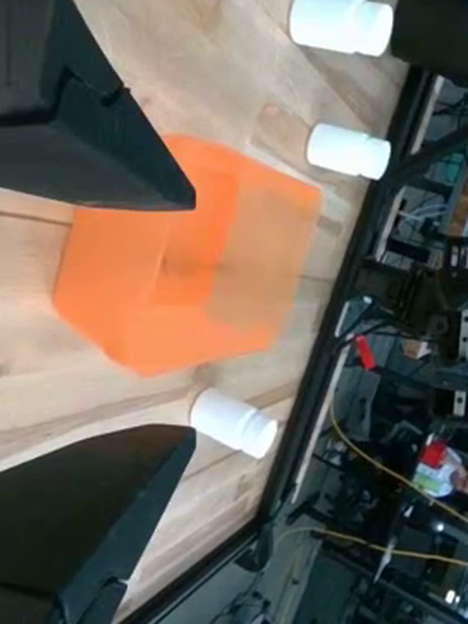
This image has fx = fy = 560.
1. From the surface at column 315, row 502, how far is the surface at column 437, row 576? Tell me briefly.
Approximately 97.4 cm.
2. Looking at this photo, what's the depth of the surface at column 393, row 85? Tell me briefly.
I'd say 65.7 cm.
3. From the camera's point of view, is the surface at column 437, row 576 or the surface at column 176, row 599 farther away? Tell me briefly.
Probably the surface at column 437, row 576.
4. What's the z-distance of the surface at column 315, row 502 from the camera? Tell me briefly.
Estimated at 395.7 cm.
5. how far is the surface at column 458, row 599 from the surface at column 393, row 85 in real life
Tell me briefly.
Just about 413.2 cm.
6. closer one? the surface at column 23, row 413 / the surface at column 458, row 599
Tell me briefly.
The surface at column 23, row 413 is nearer the lens.
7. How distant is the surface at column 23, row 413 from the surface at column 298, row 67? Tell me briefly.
About 33.6 cm.
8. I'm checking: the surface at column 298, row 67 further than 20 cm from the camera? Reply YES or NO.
YES
